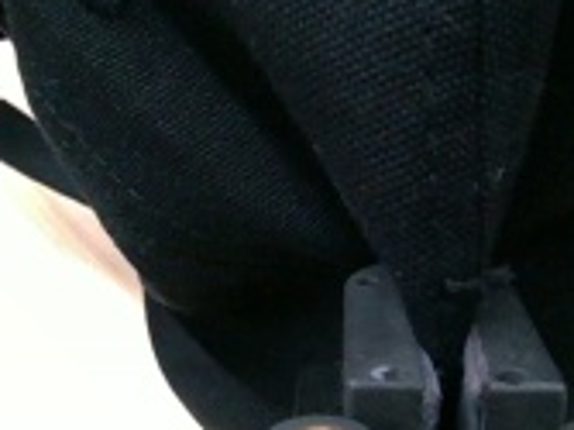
| true distance pixel column 383, row 73 to pixel column 293, row 325 | 6.1 cm |
| pixel column 73, row 325 camera range | 30.1 cm |
| straight-line distance pixel column 22, row 345 to pixel column 18, row 314 | 2.2 cm |
